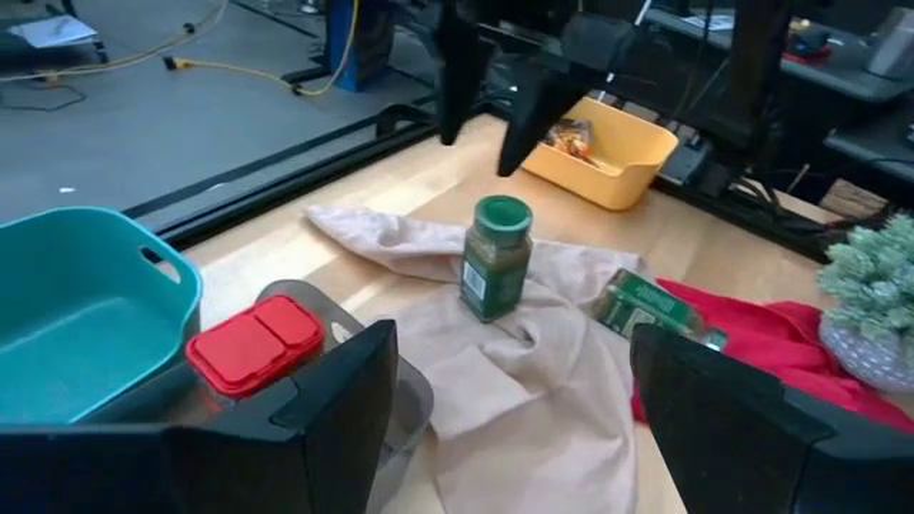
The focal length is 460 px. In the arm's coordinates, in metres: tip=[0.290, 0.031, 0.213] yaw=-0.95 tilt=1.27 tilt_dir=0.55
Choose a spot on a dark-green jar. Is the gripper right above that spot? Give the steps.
Dark-green jar: at (496, 257)
Where the gripper would land: below the picture
Offset right in the picture ≈ 0.043 m
Offset up in the picture ≈ 0.209 m
Picture right, in the arm's axes = (cos(yaw), sin(yaw)) = (cos(-0.95), sin(-0.95)) = (0.582, -0.813)
Picture up, in the arm's axes = (-sin(yaw), cos(yaw)) = (0.813, 0.582)
Move = offset right × picture right + offset up × picture up = 0.043 × (0.582, -0.813) + 0.209 × (0.813, 0.582) = (0.195, 0.087) m
Target = tip + move = (0.290, 0.031) + (0.195, 0.087) = (0.485, 0.118) m
Distance to move = √(0.195² + 0.087²) = 0.214 m
Lined up (within 0.02 m)? 0.214 ≥ 0.02, so no
